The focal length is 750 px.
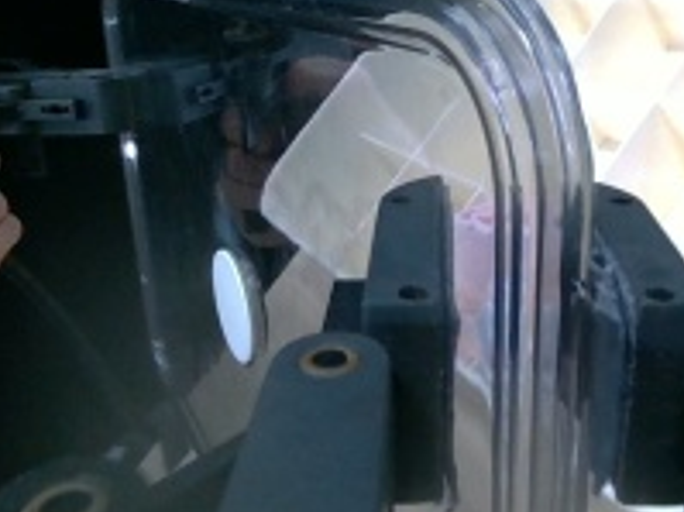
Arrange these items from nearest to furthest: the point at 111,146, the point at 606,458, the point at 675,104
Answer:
the point at 606,458, the point at 675,104, the point at 111,146

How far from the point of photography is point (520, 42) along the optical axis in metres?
0.08

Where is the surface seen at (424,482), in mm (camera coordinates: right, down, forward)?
(9, 24, 80)

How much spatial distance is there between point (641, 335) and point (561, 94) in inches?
1.11

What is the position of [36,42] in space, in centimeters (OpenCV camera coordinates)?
(-41.9, -29.7, 106.8)

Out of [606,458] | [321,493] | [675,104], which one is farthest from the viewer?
[675,104]

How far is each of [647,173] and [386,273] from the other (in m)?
0.24

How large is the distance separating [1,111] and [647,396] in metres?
0.31

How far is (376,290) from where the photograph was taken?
0.259ft

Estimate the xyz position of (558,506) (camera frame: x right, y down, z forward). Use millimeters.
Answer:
(27, 31, 93)

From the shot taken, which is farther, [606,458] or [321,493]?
[606,458]

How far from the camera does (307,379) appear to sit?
69 mm

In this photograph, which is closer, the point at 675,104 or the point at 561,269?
the point at 561,269

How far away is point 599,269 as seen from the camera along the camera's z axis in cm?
8.5

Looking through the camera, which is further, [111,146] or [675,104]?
[111,146]

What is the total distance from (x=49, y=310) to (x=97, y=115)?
97.7cm

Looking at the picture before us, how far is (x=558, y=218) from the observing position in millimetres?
83

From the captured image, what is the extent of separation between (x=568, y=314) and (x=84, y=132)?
281 mm

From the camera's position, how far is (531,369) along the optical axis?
88mm

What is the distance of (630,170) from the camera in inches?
11.13

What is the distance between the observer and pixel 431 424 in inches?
3.08

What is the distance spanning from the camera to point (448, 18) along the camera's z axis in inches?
3.48
